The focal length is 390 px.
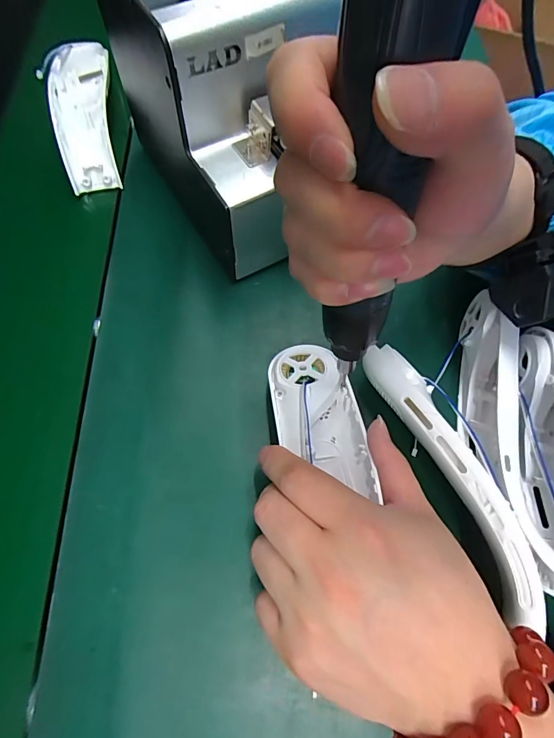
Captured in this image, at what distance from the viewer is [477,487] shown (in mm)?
209

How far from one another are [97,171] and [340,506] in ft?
1.149

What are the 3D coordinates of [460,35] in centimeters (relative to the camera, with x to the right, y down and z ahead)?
(5.2, -9.4, 10.9)

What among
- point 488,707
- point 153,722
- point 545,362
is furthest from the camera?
point 545,362

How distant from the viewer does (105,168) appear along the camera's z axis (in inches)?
13.75

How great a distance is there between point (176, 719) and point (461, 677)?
0.503 ft

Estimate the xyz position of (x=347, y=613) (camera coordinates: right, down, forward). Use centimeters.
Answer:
(2.9, 10.0, 15.9)

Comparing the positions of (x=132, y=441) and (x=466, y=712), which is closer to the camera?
(x=466, y=712)

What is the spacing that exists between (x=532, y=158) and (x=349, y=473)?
0.199m

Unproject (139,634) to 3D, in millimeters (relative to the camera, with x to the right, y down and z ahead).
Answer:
(-79, 153, 223)

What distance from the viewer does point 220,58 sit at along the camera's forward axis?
218 mm

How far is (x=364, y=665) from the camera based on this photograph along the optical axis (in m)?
0.156

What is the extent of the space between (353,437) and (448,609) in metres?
0.104

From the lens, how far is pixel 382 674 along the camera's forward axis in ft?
0.508

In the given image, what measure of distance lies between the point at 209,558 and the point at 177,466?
60mm

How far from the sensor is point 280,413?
0.243m

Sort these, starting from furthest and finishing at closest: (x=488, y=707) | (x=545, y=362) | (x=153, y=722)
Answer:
(x=545, y=362) > (x=153, y=722) > (x=488, y=707)

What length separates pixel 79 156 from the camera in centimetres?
34.1

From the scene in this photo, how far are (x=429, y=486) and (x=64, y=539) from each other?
0.231 meters

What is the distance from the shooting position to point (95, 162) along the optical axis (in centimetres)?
34.6

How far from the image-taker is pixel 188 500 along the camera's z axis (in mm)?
251

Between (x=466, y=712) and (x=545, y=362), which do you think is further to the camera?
(x=545, y=362)

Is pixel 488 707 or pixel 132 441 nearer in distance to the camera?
pixel 488 707
